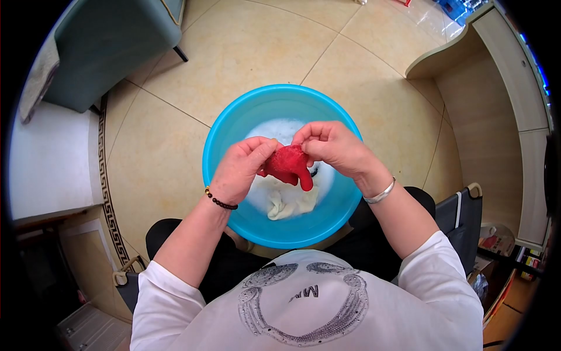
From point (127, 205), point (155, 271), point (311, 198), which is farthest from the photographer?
point (127, 205)

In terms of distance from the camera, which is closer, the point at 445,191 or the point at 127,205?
the point at 127,205

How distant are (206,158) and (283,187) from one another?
21.9 cm

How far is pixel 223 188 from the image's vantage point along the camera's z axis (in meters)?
0.228

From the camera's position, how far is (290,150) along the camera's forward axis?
0.259 m

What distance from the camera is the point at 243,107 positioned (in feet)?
1.264

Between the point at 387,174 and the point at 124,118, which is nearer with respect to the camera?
the point at 387,174

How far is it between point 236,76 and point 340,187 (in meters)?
0.660

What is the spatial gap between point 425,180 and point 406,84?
1.749 feet

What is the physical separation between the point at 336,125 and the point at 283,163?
96mm

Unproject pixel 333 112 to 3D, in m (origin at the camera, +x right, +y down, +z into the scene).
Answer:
(0.113, -0.145, 0.384)

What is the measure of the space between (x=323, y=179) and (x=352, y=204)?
12.8cm

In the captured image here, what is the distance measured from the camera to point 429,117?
0.738 m

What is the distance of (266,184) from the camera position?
0.495 m

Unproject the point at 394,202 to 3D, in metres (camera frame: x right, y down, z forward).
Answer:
(0.163, 0.038, 0.228)

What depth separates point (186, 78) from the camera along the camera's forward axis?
2.300ft

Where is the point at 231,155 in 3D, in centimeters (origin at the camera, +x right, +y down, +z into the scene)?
(-7.3, -2.9, 24.2)

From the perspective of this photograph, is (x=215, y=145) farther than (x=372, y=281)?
Yes

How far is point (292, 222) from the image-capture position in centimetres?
45.2

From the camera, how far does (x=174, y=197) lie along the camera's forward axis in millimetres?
701

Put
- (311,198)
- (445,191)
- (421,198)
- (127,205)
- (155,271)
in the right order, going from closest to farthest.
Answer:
(155,271) < (421,198) < (311,198) < (127,205) < (445,191)

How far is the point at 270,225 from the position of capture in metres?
0.441

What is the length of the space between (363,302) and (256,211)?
1.148 ft
